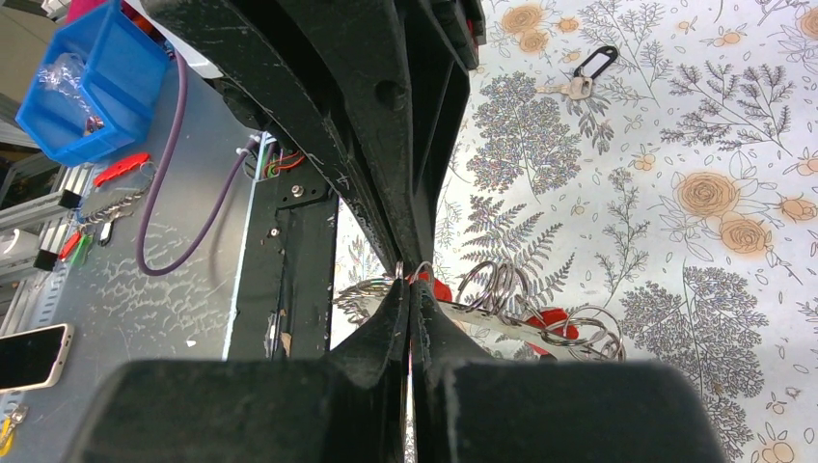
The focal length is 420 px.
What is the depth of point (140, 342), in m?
0.50
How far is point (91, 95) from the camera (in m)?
0.60
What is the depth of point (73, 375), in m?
0.52
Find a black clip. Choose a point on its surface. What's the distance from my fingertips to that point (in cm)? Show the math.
Where the fingertips would meet: pixel (410, 287), depth: about 14.9 cm
Black clip: pixel (603, 57), depth: about 40.8 cm
Ahead = object depth - fingertip depth = 40.8 - 14.9 = 25.9 cm
Right of the fingertips: about 18.8 cm
Down from the fingertips: about -19.4 cm
Straight-line distance = sqrt(ahead^2 + right^2 + down^2) = sqrt(25.9^2 + 18.8^2 + (-19.4)^2) = 37.4 cm
